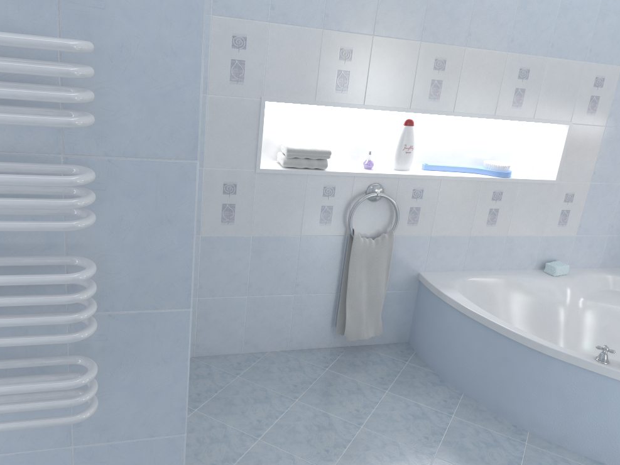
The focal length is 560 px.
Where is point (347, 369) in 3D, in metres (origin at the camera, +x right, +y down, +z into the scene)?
(0.20, 0.72, 2.94)

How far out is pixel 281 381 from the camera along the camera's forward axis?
9.07 feet

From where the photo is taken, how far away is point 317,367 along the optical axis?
293cm

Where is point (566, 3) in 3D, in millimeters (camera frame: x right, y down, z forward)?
(1321, -1180, 2878)

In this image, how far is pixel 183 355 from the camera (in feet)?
4.14

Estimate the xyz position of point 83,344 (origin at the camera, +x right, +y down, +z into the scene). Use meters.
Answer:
(-0.48, 0.24, 1.18)

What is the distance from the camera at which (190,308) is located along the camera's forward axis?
4.04 feet

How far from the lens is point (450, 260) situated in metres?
3.19

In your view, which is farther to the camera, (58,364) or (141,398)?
(141,398)

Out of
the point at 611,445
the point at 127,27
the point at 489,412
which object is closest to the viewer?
the point at 127,27

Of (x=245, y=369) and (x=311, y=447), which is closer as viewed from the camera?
(x=311, y=447)

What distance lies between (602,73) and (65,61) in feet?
9.81

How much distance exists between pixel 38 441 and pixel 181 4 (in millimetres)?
972

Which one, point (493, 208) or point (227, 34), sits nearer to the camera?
point (227, 34)

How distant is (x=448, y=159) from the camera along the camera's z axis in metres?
3.19

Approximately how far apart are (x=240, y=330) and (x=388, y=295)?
2.79 ft

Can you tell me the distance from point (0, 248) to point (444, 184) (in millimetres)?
2368

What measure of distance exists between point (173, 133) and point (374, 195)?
1851 mm

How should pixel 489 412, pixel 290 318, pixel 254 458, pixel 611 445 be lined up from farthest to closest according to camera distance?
1. pixel 290 318
2. pixel 489 412
3. pixel 611 445
4. pixel 254 458

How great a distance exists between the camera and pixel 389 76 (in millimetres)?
2713

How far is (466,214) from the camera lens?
10.2 ft

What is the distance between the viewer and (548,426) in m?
2.54

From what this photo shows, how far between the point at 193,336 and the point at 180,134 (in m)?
1.93
